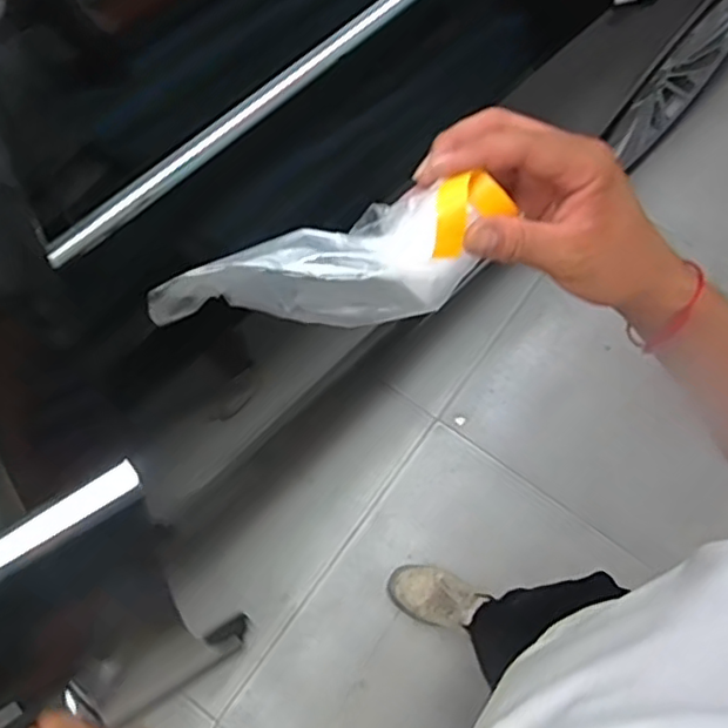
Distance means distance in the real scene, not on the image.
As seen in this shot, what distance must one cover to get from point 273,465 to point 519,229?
123.7cm

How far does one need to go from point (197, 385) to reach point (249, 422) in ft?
0.45

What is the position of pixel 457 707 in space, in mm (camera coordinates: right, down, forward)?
(196, 719, 1475)

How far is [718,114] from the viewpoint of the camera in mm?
1762

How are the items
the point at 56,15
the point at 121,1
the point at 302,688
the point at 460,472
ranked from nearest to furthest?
1. the point at 56,15
2. the point at 302,688
3. the point at 460,472
4. the point at 121,1

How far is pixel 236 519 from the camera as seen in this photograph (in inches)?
57.66

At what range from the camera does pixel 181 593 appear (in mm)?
1347

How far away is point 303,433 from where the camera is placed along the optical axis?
1.56m

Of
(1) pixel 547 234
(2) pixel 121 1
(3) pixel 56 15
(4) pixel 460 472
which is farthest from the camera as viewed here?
(2) pixel 121 1

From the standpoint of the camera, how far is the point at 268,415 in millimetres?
1536

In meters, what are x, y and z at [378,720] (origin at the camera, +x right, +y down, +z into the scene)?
(0.030, 0.735, 1.454)

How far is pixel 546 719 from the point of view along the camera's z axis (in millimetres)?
349

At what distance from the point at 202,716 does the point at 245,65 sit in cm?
166.5

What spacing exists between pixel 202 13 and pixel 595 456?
1619 mm

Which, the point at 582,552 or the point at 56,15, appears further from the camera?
the point at 582,552

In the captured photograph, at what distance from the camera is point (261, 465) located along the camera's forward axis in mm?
1515

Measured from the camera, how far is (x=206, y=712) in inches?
53.10

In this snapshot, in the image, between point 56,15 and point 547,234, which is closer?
point 547,234

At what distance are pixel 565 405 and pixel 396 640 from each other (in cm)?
65.0

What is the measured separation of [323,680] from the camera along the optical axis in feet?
4.81

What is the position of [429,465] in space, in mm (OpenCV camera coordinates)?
(149, 232, 1609)

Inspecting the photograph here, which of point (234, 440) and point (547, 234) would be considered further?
point (234, 440)

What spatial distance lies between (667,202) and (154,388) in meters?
1.28
